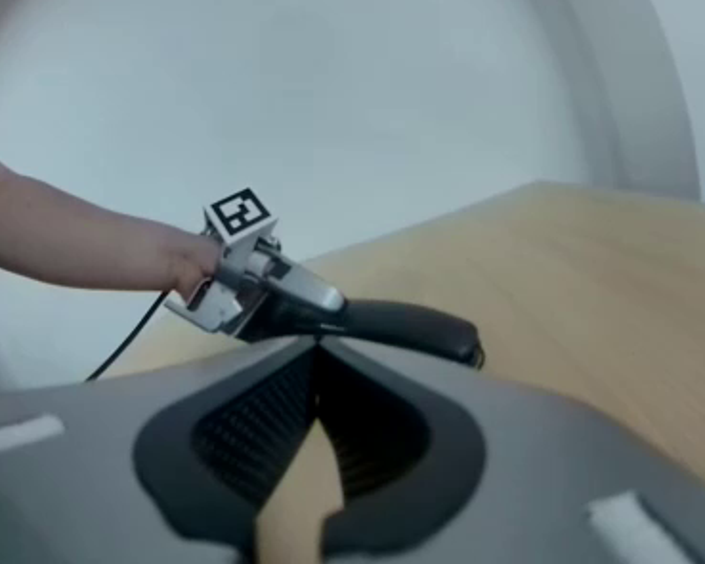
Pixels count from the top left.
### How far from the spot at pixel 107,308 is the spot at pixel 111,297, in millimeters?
about 59 millimeters

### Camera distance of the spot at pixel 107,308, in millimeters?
about 820 millimeters

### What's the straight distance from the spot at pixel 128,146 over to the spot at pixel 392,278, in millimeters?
about 806 millimeters

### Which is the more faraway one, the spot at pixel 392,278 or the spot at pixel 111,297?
the spot at pixel 111,297

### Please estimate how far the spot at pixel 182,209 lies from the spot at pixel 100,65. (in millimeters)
about 563 millimeters

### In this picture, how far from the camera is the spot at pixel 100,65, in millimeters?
about 516 millimeters

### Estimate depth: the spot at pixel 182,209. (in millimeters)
about 685 millimeters

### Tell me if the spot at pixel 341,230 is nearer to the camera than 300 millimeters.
no

